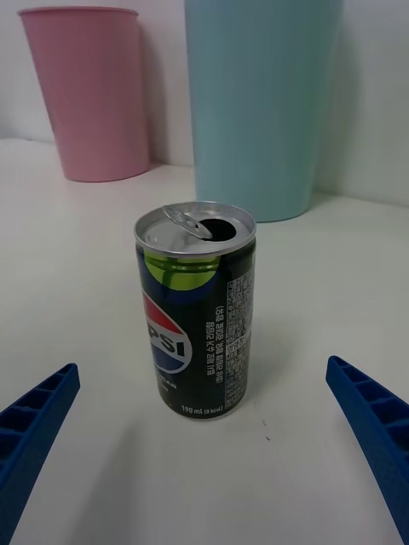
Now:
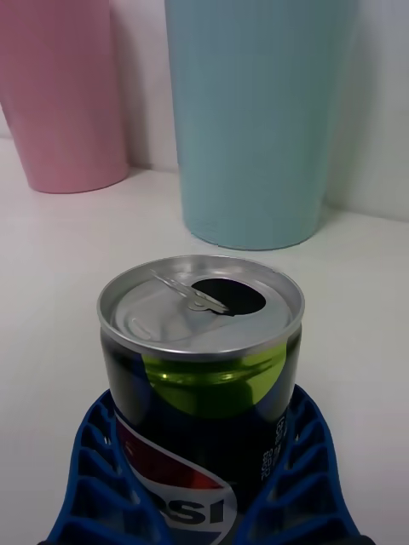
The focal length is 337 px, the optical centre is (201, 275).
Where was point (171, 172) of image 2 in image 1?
[186, 166]
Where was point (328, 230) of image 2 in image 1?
[318, 209]
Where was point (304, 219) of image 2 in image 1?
[295, 197]
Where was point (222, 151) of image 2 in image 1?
[228, 139]
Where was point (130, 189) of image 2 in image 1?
[151, 179]
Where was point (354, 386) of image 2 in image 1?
[322, 307]
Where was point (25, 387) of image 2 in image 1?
[75, 305]
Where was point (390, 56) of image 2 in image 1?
[367, 64]
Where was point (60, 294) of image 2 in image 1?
[97, 250]
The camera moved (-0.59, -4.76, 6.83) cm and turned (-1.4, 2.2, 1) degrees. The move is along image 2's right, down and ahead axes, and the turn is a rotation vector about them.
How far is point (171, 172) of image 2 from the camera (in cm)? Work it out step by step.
Match in image 1: (186, 166)
Lens distortion: small
Corrected for the turn = (186, 166) rotated by (1.4, -2.2, -1) degrees = (171, 157)
Shift in y = 157 − 172 = -15 px
Pixels from centre = 157 − 275 = -118 px
Depth = (focal length × move down − pixels from centre × move ahead) ÷ shift = (337 × (-4.76) − (-118) × 6.83) ÷ (-15) = (-1604.12 − (-805.94)) ÷ (-15) = -798.18 ÷ (-15) = 53.2 cm
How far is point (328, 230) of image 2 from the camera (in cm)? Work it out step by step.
Match in image 1: (318, 209)
Lens distortion: small
Corrected for the turn = (318, 209) rotated by (1.4, -2.2, -1) degrees = (303, 199)
Shift in y = 199 − 230 = -31 px
Pixels from centre = 199 − 275 = -76 px
Depth = (focal length × move down − pixels from centre × move ahead) ÷ shift = (337 × (-4.76) − (-76) × 6.83) ÷ (-31) = (-1604.12 − (-519.08)) ÷ (-31) = -1085.04 ÷ (-31) = 35.0 cm
